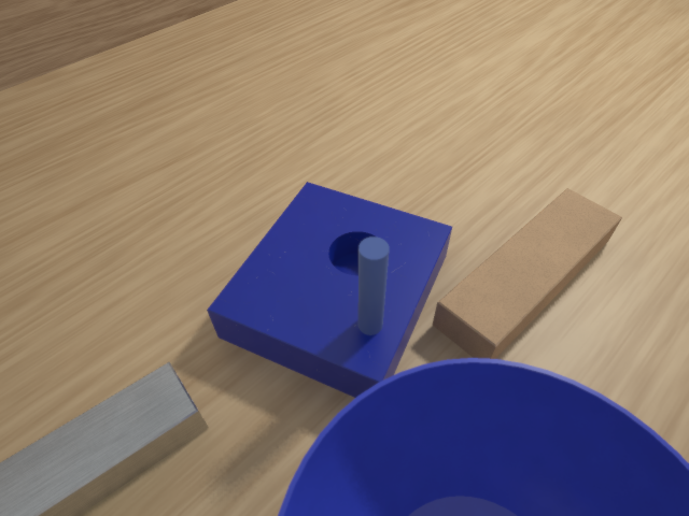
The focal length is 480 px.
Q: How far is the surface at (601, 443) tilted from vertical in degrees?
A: approximately 19°
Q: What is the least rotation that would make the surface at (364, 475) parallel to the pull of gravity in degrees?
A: approximately 34°
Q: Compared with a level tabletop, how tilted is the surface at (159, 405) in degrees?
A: approximately 0°
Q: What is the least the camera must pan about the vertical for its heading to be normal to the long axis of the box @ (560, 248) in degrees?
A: approximately 43°
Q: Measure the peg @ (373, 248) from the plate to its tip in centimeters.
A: approximately 6 centimeters
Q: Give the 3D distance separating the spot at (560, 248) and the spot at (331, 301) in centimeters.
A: approximately 14 centimeters
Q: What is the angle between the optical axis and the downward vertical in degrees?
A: approximately 40°
